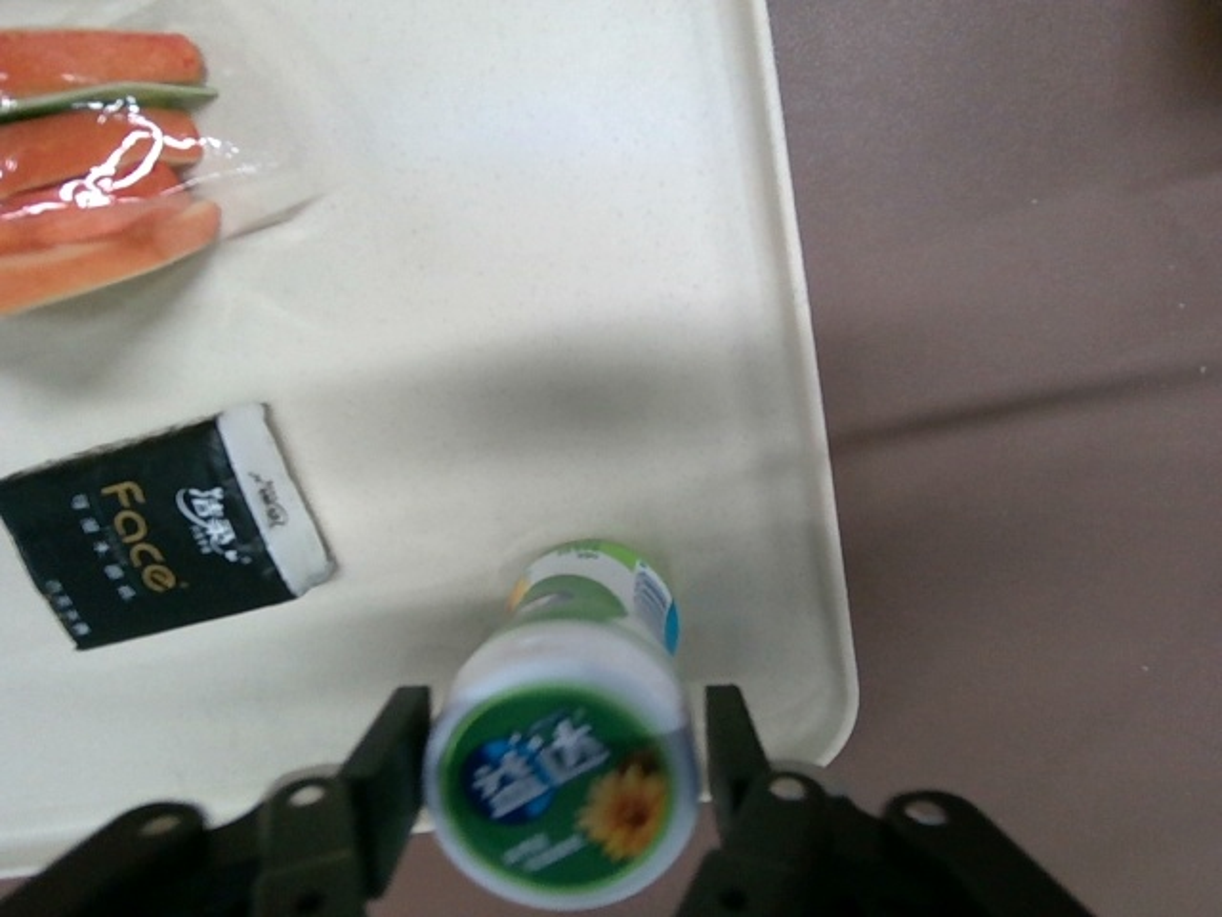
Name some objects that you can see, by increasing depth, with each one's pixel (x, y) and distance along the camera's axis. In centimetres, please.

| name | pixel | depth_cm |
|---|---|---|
| bagged orange carrot | [136, 138] | 17.1 |
| black tissue packet | [207, 520] | 19.1 |
| white tray | [548, 287] | 19.5 |

